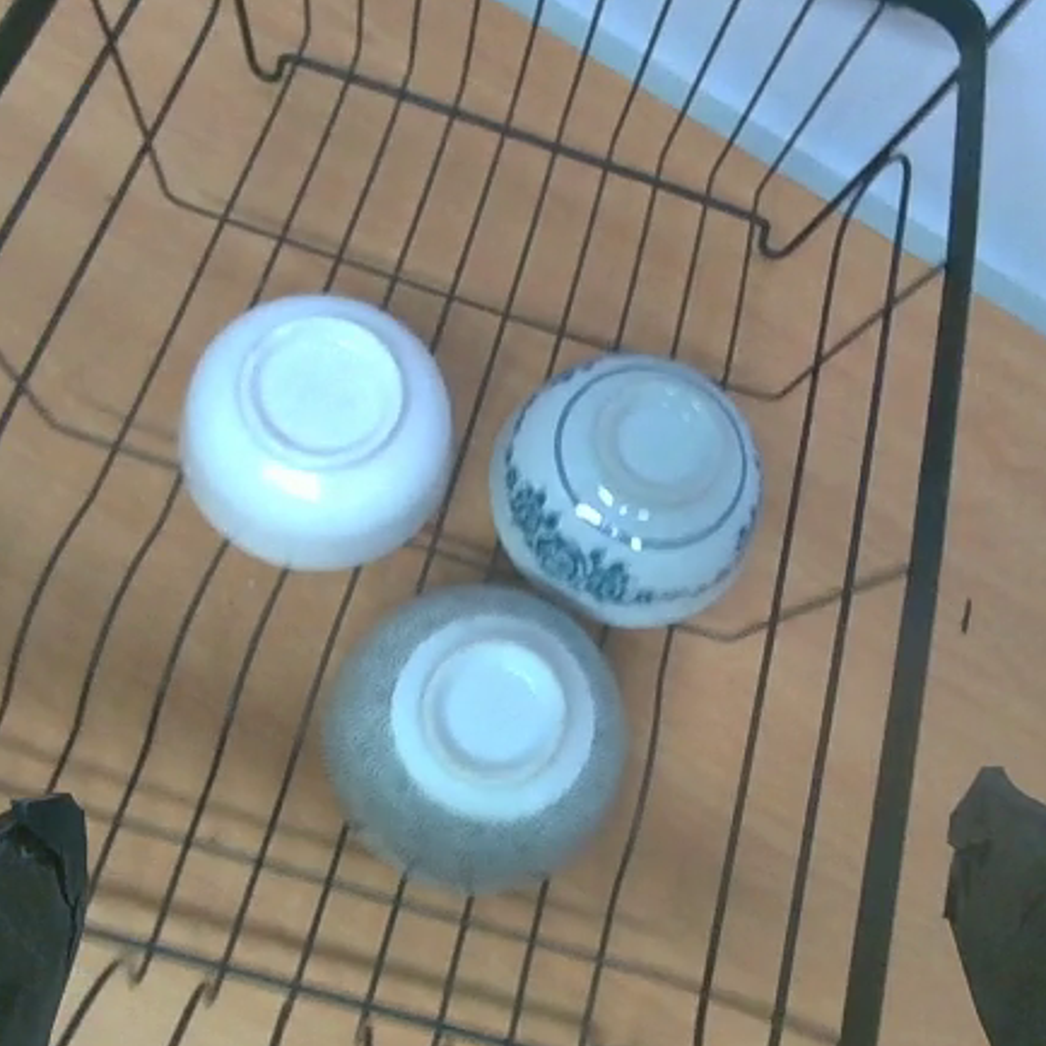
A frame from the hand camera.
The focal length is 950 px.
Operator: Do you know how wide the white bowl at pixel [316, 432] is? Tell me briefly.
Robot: Looks like 0.101 metres.
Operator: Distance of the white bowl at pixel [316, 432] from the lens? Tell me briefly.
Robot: About 0.343 metres from the camera.
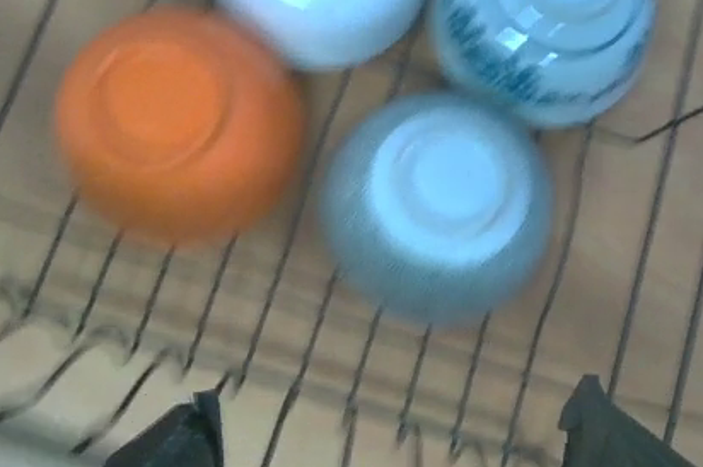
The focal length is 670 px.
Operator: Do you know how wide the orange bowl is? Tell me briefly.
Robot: Looks like 0.106 metres.
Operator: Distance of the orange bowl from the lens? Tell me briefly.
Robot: About 0.282 metres from the camera.
